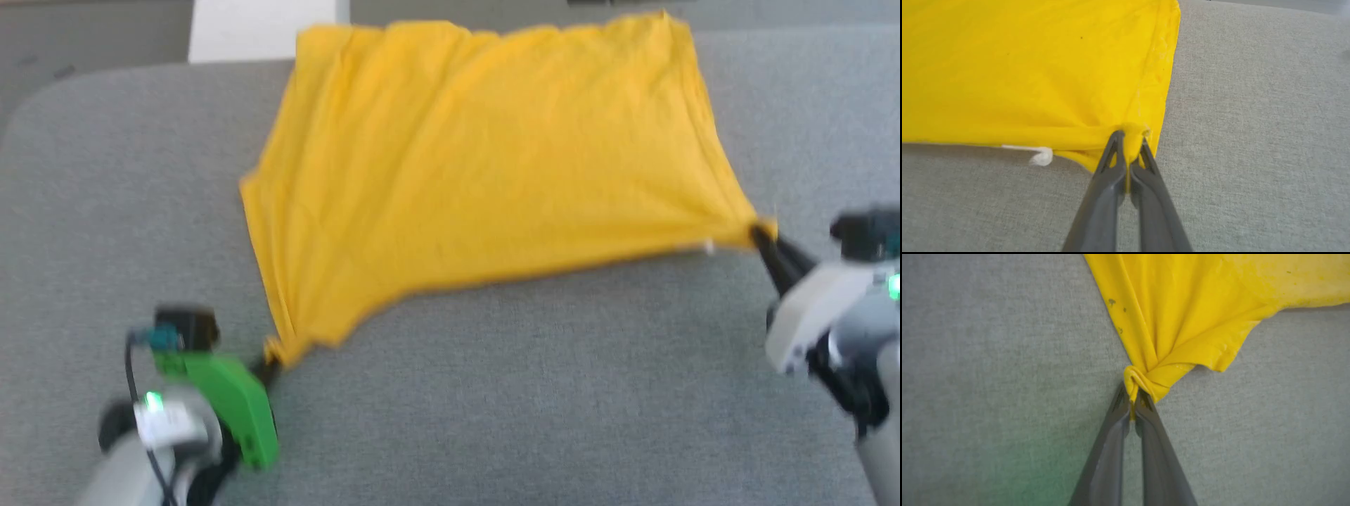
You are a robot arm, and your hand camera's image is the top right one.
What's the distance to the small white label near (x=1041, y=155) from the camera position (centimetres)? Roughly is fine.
From the lens, the small white label near (x=1041, y=155) is about 16 centimetres away.
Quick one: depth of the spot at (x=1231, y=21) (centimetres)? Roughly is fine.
The distance from the camera to the spot at (x=1231, y=21) is 26 centimetres.
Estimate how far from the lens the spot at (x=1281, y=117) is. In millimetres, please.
The camera sees the spot at (x=1281, y=117) at a depth of 192 millimetres.
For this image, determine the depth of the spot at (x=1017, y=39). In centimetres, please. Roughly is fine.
The spot at (x=1017, y=39) sits 21 centimetres from the camera.
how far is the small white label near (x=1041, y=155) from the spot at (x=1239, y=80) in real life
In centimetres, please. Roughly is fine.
The spot at (x=1239, y=80) and the small white label near (x=1041, y=155) sit about 18 centimetres from each other.
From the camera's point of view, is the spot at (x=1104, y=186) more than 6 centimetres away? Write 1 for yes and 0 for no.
1
